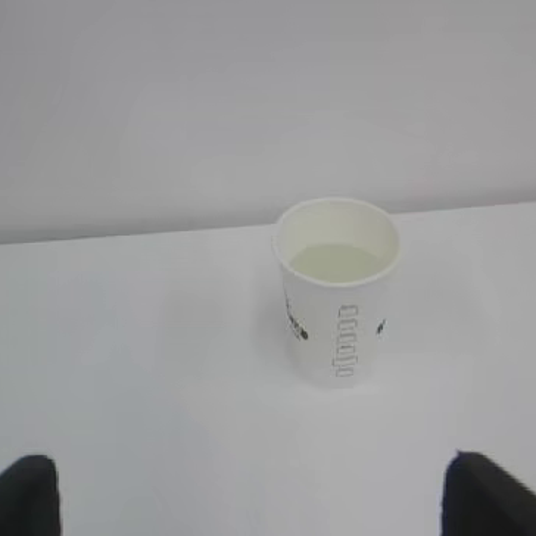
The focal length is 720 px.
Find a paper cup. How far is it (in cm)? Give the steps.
Pixel: (335, 245)
Edges: (337, 199), (337, 386)
Span in the image = 386 - 199 = 187 px
Physical span ≈ 12.8 cm
Distance = focal length · physical span / span in the image = 720 · 12.8 / 187 = 49.3 cm
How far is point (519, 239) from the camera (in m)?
0.61
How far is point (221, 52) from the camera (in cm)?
56.3
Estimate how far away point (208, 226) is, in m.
0.69
